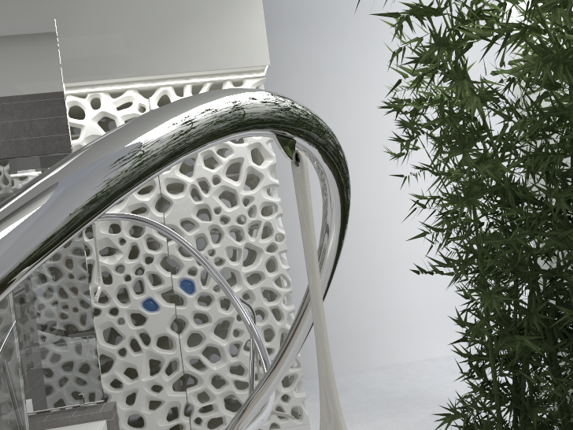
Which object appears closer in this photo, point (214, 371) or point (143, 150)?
point (143, 150)

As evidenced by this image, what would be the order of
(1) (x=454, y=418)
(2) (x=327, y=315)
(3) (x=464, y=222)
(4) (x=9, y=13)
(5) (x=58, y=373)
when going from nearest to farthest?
(1) (x=454, y=418) < (5) (x=58, y=373) < (3) (x=464, y=222) < (4) (x=9, y=13) < (2) (x=327, y=315)

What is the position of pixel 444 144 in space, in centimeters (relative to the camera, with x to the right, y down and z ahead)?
(74, -33, 324)

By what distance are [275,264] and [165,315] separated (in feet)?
3.34

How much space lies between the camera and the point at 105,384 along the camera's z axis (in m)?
5.81

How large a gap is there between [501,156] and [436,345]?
5933mm

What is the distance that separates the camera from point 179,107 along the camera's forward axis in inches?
28.4

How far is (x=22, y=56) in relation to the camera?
3628 millimetres

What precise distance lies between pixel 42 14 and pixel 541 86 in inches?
161

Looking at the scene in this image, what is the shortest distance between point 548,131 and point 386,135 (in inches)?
204

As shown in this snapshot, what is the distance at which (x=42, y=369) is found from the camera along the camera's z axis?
141 inches

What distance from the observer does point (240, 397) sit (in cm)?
591

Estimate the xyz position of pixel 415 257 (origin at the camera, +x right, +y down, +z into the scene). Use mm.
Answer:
(1586, 516, 8479)

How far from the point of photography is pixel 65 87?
5800 mm

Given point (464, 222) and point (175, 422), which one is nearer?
point (464, 222)

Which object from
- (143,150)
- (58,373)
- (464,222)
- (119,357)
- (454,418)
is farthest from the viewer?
(119,357)

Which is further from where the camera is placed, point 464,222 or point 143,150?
point 464,222

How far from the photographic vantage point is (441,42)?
9.34ft

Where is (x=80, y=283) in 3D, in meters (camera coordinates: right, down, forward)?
(-1.05, 0.35, 3.62)

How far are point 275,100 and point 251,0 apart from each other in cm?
503

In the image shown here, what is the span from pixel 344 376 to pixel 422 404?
5.83ft

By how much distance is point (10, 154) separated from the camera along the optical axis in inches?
142

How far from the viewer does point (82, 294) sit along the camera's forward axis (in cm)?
362
